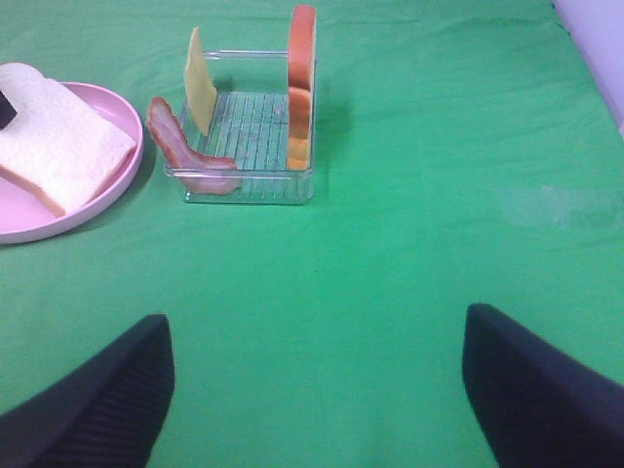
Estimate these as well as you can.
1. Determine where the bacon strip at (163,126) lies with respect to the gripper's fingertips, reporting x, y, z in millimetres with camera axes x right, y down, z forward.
-131, -111, 311
